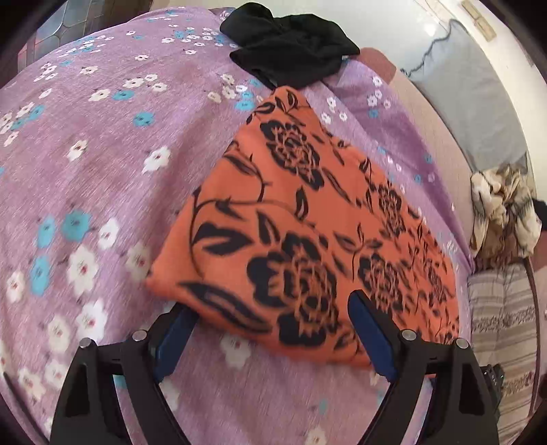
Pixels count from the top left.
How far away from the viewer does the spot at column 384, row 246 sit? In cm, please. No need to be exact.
21 cm.

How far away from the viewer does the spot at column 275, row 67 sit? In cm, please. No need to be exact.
27 cm.

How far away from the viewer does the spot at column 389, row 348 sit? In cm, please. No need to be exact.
6 cm.

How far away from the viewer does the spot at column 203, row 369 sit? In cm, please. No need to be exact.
9 cm.

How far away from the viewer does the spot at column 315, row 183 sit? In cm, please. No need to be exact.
18 cm.

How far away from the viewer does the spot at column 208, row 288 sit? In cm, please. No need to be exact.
9 cm.

